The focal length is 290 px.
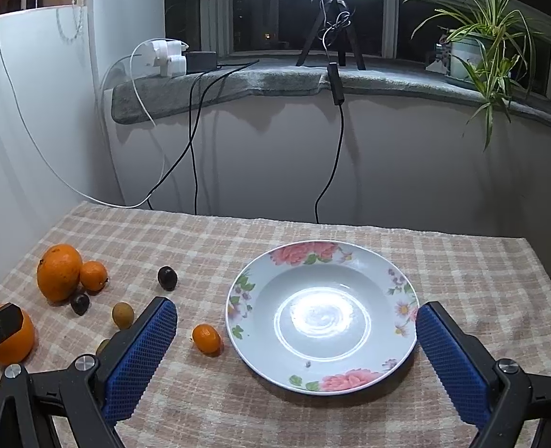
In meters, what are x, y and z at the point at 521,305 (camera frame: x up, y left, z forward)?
(-0.101, -0.296, 0.252)

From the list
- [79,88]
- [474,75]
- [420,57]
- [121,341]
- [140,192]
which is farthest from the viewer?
[420,57]

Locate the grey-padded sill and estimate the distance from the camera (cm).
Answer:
(272,82), 44.0 cm

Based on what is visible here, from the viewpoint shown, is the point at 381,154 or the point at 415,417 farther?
the point at 381,154

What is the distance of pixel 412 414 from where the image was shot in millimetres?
183

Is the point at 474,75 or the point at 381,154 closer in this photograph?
the point at 474,75

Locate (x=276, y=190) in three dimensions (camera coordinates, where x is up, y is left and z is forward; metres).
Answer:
(0.065, -0.002, 0.565)

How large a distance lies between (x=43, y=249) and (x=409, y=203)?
671mm

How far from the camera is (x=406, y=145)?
466 mm

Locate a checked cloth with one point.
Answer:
(292, 442)

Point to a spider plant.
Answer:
(485, 44)

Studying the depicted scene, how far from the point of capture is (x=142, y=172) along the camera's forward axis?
1.956ft

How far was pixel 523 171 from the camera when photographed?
16.91 inches

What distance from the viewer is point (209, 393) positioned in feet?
0.70

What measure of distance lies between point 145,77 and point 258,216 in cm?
37.6

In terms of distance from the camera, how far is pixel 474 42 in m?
0.37

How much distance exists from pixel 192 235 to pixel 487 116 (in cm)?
44.5

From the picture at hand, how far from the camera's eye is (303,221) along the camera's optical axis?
0.59 m

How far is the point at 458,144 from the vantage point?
17.37 inches

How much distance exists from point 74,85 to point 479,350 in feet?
2.18
